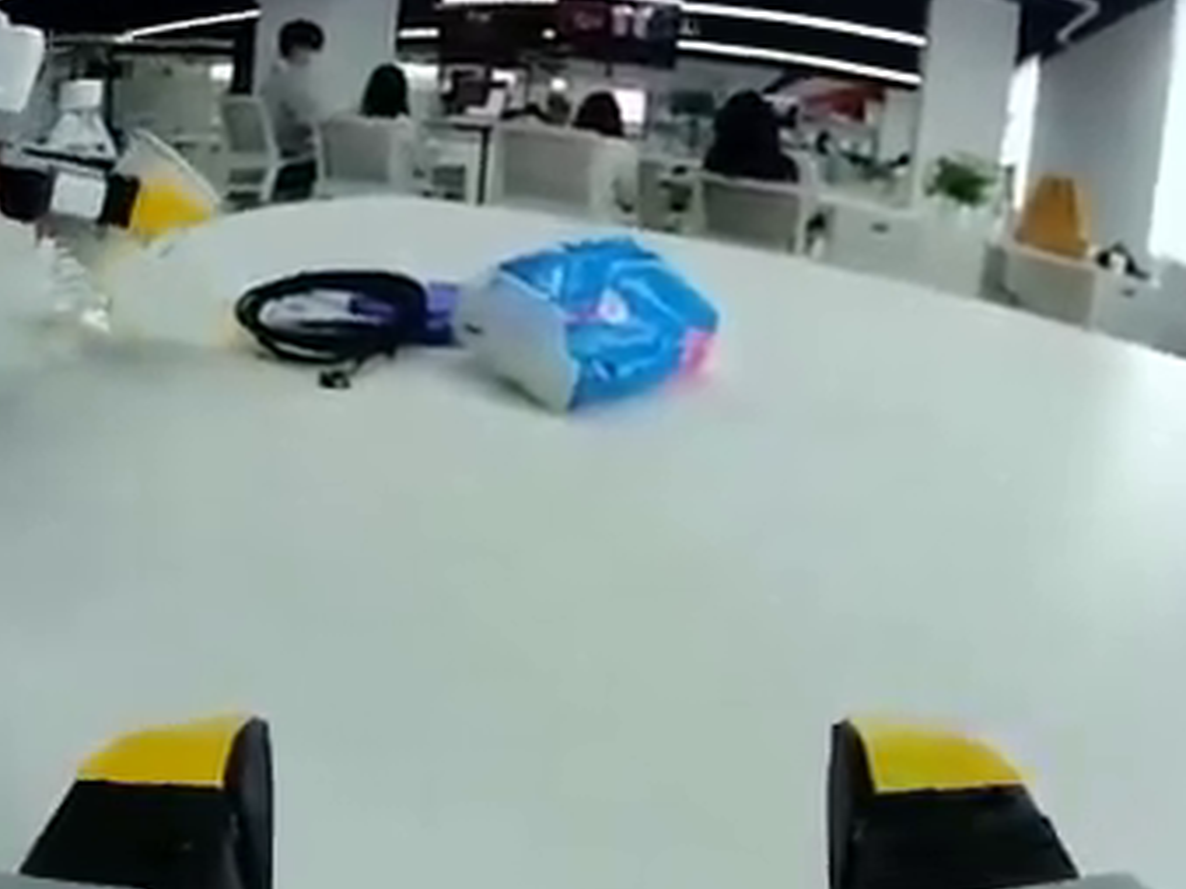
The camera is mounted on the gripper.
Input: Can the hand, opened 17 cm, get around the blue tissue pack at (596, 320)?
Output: yes
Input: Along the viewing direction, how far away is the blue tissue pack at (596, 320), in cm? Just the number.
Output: 42.2
